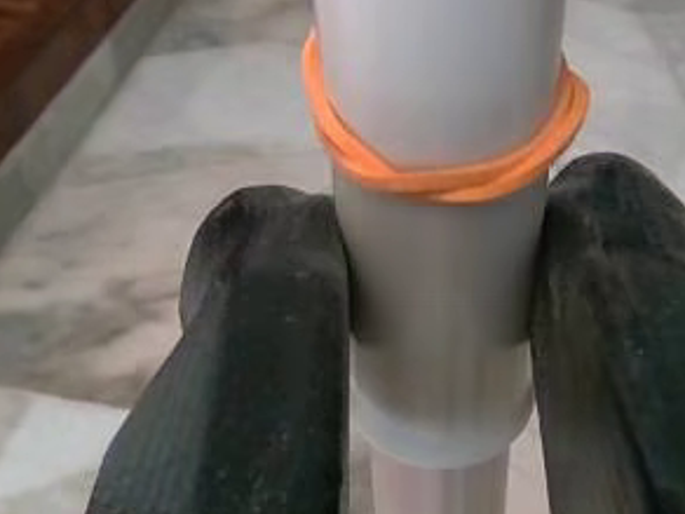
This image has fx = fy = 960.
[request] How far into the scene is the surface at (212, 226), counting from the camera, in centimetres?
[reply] 9.2 centimetres.
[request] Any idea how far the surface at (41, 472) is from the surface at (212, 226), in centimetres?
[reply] 93.4 centimetres.
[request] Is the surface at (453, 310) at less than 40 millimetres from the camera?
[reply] No.
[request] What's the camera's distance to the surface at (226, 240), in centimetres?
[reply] 8.7 centimetres.
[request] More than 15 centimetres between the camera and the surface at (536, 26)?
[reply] No.
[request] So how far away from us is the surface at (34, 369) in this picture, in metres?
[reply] 1.045 metres.
